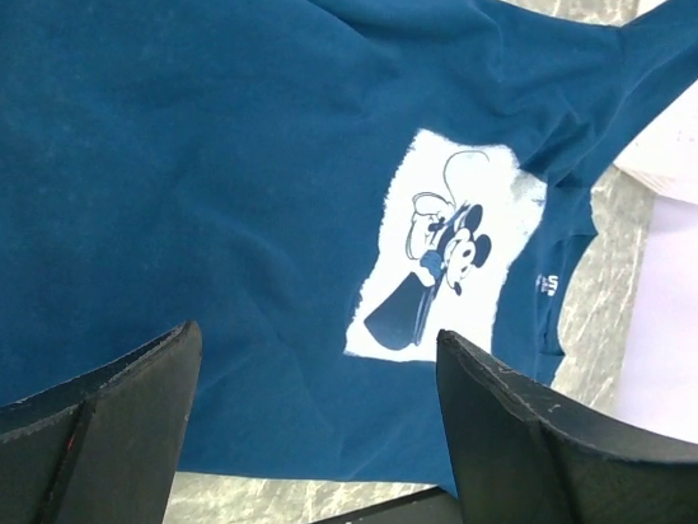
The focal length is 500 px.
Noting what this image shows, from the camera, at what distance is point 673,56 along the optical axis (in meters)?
0.401

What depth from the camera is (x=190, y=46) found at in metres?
0.230

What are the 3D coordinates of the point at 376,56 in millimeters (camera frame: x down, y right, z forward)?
(-125, 17, 307)

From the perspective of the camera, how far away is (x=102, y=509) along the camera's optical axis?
8.6 centimetres

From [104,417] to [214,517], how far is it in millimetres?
227

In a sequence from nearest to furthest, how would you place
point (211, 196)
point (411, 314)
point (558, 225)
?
point (211, 196) → point (411, 314) → point (558, 225)

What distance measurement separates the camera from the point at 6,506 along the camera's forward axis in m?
0.062

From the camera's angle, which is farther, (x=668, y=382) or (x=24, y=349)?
(x=668, y=382)

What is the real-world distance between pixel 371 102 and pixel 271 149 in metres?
0.080

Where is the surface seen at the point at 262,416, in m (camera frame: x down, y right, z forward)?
(0.090, -0.050, 0.285)

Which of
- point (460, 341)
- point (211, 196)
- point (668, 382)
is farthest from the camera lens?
point (668, 382)

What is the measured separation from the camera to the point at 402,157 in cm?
34.3

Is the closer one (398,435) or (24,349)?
(24,349)

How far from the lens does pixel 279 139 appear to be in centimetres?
27.0

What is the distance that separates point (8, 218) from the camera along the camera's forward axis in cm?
18.8

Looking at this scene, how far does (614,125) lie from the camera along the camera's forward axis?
440mm

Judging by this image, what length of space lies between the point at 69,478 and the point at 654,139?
2.501ft

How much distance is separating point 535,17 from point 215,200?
0.886 feet

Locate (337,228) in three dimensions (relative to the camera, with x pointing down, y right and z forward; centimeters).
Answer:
(-2.1, -0.7, 31.0)

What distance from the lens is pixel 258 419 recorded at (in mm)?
283

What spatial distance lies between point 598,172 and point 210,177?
39.3cm

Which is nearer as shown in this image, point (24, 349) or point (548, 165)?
point (24, 349)

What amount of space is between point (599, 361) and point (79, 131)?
2.216 feet
